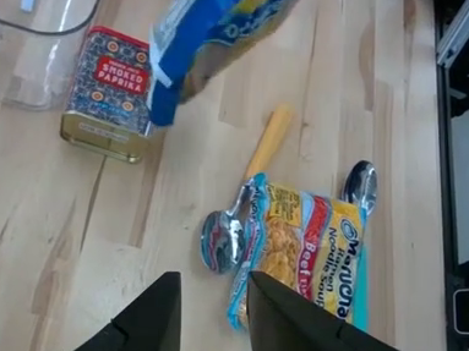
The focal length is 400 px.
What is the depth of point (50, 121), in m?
0.31
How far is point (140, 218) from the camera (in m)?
0.32
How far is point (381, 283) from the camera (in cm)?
37.8
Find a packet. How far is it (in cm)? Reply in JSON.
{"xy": [304, 226], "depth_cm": 31.5}
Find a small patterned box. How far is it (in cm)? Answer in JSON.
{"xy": [105, 121], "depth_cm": 27.7}
